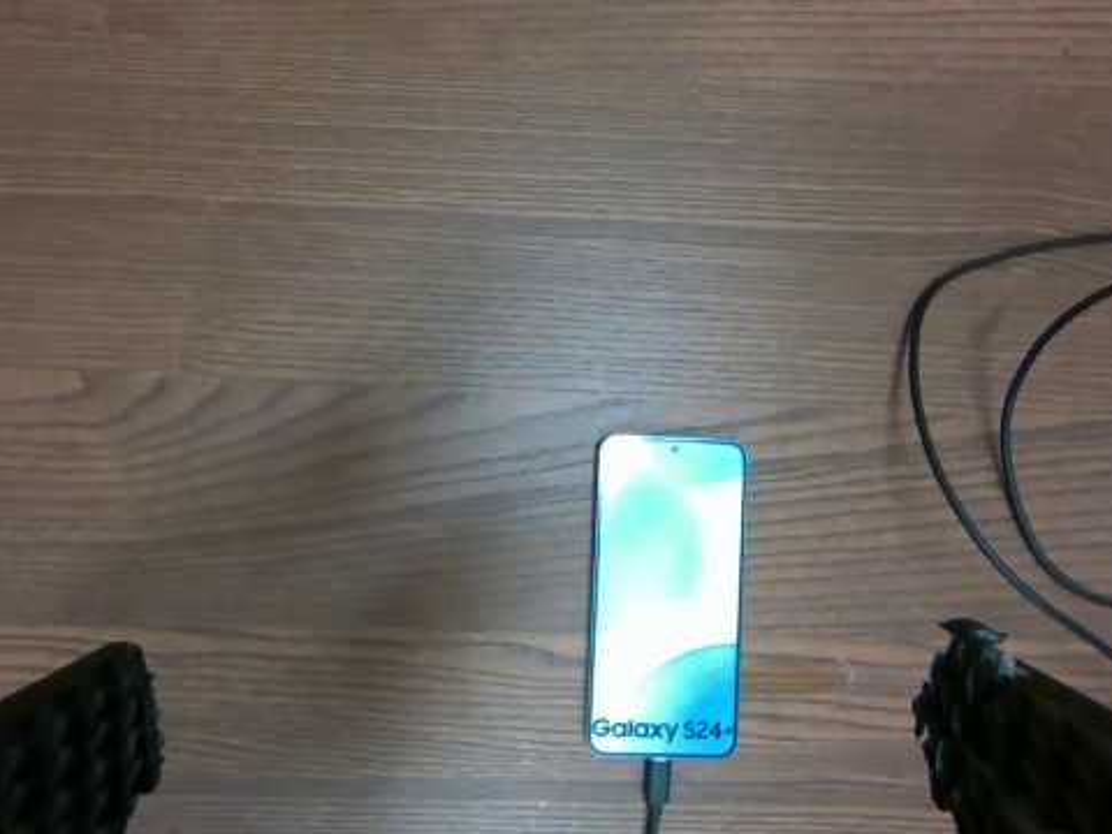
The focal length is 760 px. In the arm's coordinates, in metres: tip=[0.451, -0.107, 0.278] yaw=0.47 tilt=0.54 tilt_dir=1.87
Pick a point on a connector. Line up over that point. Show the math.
Connector: at (656, 791)
Spot straight below the gripper: (456, 527)
Offset right in the image: about 0.102 m
Offset up in the image: about -0.130 m
Image right, in the arm's axes = (cos(yaw), sin(yaw)) = (cos(0.47), sin(0.47)) = (0.892, 0.453)
Image up, in the arm's axes = (-sin(yaw), cos(yaw)) = (-0.453, 0.892)
Move = offset right * image right + offset up * image up = 0.102 * (0.892, 0.453) + (-0.130) * (-0.453, 0.892) = (0.150, -0.070) m
Target = tip + move = (0.451, -0.107) + (0.150, -0.070) = (0.601, -0.177) m
Length of the move = sqrt(0.150^2 + (-0.070)^2) = 0.166 m
Already lined up (within 0.02 m)? 0.166 >= 0.02, so no
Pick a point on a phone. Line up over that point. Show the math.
Phone: at (668, 596)
Spot straight below the gripper: (456, 527)
Offset right in the image: about 0.104 m
Offset up in the image: about -0.033 m
Image right, in the arm's axes = (cos(yaw), sin(yaw)) = (cos(0.47), sin(0.47)) = (0.892, 0.453)
Image up, in the arm's axes = (-sin(yaw), cos(yaw)) = (-0.453, 0.892)
Move = offset right * image right + offset up * image up = 0.104 * (0.892, 0.453) + (-0.033) * (-0.453, 0.892) = (0.108, 0.018) m
Target = tip + move = (0.451, -0.107) + (0.108, 0.018) = (0.559, -0.089) m
Length of the move = sqrt(0.108^2 + 0.018^2) = 0.109 m
Already lined up (within 0.02 m)? 0.109 >= 0.02, so no
